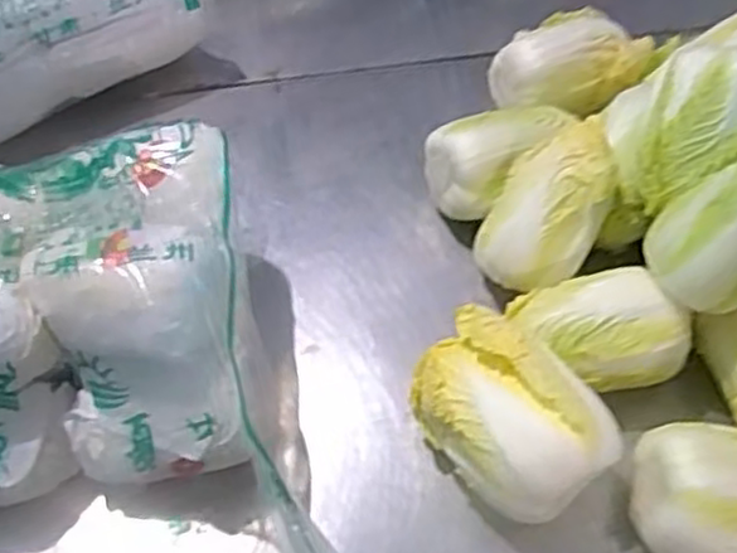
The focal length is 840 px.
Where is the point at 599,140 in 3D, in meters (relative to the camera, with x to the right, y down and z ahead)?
(0.199, -0.119, 0.760)

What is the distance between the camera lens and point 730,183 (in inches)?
26.26

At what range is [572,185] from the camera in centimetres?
75.5

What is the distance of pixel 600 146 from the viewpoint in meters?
0.76

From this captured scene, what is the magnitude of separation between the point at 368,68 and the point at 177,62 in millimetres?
235

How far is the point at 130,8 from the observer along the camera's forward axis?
0.91m

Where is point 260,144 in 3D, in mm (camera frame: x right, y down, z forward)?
(-123, -149, 941)

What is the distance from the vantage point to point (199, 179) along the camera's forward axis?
700 millimetres

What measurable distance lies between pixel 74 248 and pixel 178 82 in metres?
0.42

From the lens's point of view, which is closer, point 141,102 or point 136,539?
point 136,539

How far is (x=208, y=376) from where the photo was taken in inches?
26.17

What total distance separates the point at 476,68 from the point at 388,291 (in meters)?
0.32

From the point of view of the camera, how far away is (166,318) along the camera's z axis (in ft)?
2.05

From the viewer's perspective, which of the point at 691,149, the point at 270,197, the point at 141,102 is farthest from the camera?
the point at 141,102

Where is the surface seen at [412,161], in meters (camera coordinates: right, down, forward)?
(0.046, -0.125, 0.925)

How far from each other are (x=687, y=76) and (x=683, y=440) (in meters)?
0.31

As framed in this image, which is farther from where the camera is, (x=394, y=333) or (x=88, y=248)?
(x=394, y=333)

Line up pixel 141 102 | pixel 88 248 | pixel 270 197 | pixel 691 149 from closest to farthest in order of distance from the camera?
pixel 88 248
pixel 691 149
pixel 270 197
pixel 141 102

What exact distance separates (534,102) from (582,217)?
17.8 cm

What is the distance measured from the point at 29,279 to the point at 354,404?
30.4cm

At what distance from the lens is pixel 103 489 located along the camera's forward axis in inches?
28.17

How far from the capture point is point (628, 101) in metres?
0.85

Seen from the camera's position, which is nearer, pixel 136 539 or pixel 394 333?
pixel 136 539
